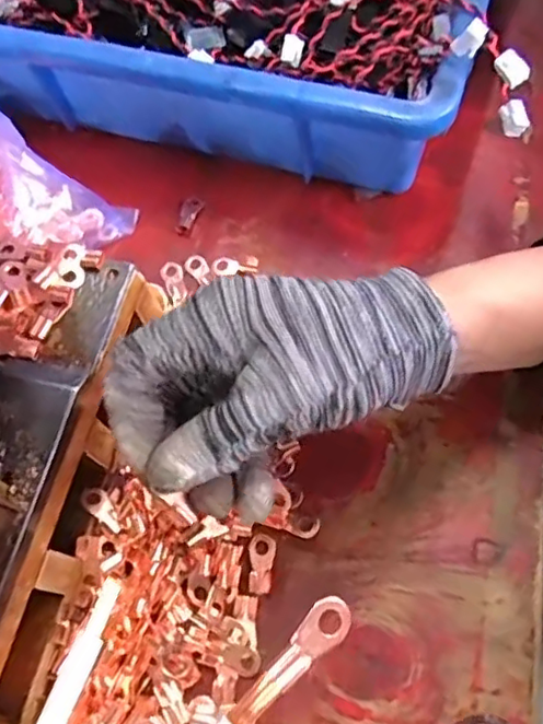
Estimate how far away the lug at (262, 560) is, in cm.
29.3
